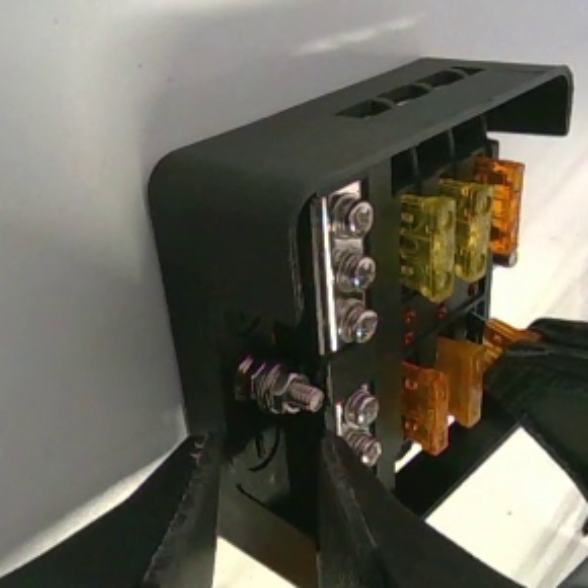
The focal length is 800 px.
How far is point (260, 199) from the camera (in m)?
0.111
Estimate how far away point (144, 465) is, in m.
0.146
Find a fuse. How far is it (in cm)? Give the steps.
Location: (426, 217)
Edge pixels: (427, 197), (427, 297)
Size in pixels = 297 - 197 = 100 px
True size ≈ 1.8 cm
Distance = focal length × true size / size in pixels = 800 × 1.8 / 100 = 14.4 cm
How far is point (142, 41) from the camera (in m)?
0.118
